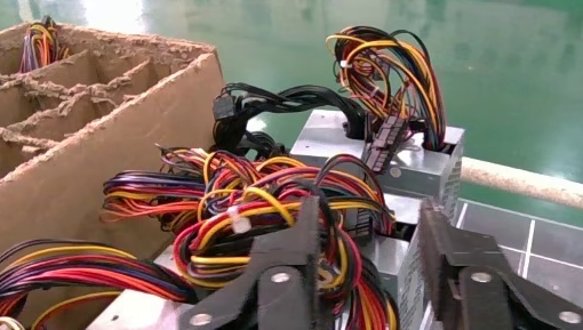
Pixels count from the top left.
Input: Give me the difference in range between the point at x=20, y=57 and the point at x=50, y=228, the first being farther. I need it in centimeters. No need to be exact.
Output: 25
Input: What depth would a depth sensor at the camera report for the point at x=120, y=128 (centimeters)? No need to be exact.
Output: 44
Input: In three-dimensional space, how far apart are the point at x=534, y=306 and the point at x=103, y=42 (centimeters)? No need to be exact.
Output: 61
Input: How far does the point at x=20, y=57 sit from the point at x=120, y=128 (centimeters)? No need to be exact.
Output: 28
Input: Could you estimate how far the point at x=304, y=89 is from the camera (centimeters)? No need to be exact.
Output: 46
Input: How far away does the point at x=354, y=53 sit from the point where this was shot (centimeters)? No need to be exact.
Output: 44
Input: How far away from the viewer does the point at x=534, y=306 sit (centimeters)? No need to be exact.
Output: 10
